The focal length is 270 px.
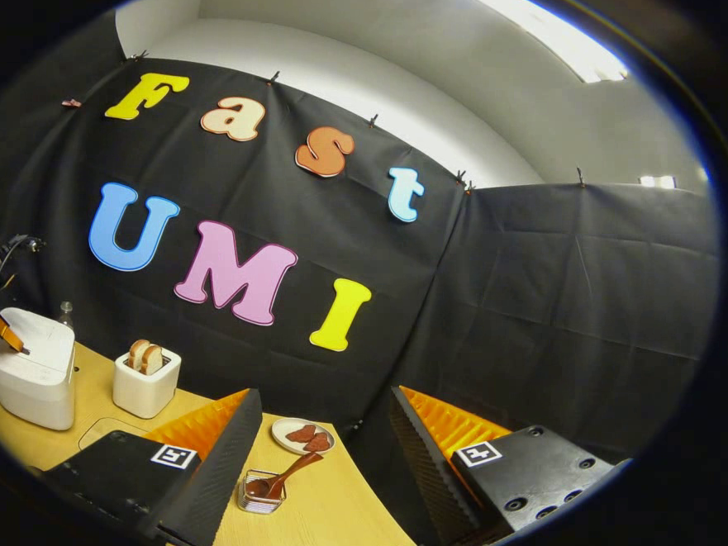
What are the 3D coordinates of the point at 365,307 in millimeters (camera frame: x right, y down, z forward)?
(8, 155, 1044)

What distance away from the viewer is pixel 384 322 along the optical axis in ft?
3.565

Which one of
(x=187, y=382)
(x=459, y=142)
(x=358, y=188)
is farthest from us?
(x=459, y=142)

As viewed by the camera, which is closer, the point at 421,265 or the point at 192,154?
the point at 192,154

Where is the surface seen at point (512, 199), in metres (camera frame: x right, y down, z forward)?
(0.734, -0.392, 1.092)

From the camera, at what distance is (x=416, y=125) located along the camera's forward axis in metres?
1.482

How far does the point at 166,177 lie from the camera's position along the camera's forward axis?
0.681 meters

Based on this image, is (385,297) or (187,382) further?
(385,297)

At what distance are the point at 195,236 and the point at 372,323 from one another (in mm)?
764

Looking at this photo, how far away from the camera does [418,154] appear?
4.036ft

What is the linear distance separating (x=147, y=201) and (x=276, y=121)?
0.624 m

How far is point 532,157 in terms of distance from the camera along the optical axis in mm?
2131

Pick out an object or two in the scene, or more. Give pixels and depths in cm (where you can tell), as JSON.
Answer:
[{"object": "spoon", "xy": [303, 463], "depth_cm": 37.1}, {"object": "rice cooker", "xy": [30, 374]}, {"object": "holder", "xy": [259, 494]}]

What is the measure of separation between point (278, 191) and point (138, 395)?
2.848 feet

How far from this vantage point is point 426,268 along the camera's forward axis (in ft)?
3.971

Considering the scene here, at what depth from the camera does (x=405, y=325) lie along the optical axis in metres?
1.142

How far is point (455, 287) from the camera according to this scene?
3.688 feet

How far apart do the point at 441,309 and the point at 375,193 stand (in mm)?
629
